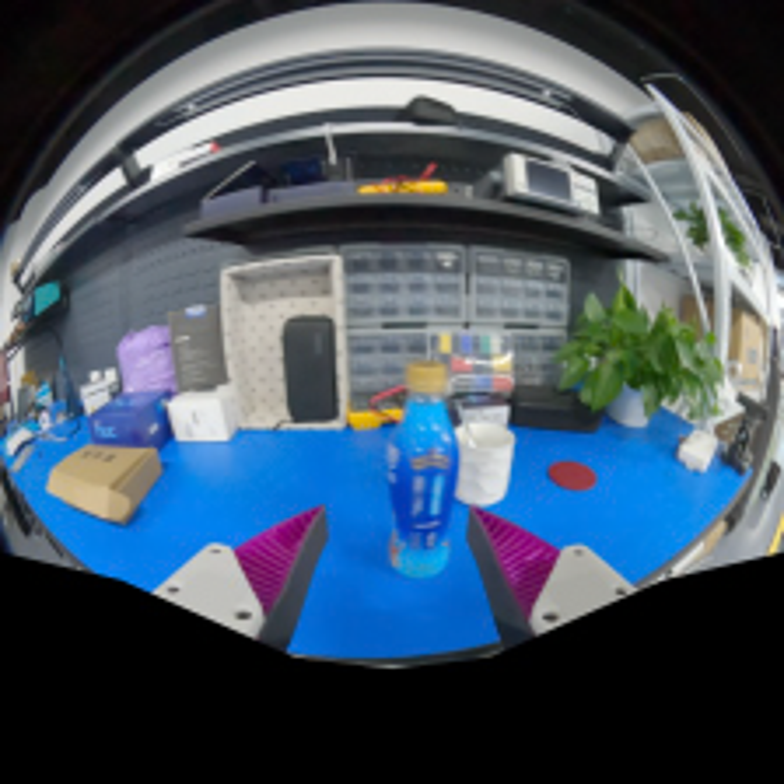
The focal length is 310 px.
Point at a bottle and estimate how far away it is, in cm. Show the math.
Position in the image: (421, 481)
Edge pixels: (390, 469), (456, 469)
Apparent size = 456 - 390 = 66 px
Real size ≈ 5.4 cm
Distance = focal length · real size / apparent size = 310 · 5.4 / 66 = 25.4 cm
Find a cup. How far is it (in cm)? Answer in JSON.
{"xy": [488, 460], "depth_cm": 35.4}
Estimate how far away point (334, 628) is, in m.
0.22
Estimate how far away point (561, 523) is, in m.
0.33
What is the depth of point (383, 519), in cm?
37.2
